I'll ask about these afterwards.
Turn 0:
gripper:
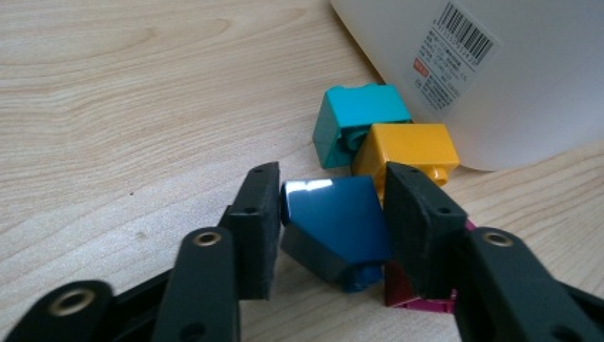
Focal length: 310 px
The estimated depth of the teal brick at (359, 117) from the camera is 12.0 centimeters.
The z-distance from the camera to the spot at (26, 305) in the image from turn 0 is 10.0 centimeters.
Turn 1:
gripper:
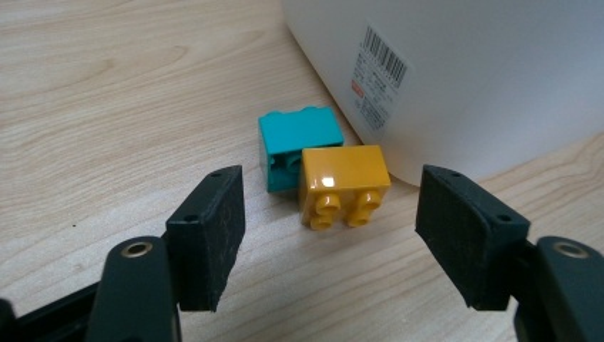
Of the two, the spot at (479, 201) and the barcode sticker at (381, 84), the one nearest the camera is the spot at (479, 201).
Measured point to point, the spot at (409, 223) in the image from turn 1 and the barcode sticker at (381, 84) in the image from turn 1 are 6.5 centimeters apart.
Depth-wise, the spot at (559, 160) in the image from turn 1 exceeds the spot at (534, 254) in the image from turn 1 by 10.8 centimeters.
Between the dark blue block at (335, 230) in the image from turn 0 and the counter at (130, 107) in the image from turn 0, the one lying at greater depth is the counter.
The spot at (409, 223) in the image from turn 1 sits 14.3 centimeters from the camera.
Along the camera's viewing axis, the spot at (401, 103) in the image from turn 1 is 11.1 centimeters out.
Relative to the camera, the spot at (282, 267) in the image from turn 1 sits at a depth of 12.7 centimeters.
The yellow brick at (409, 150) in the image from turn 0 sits 11.6 centimeters from the camera.
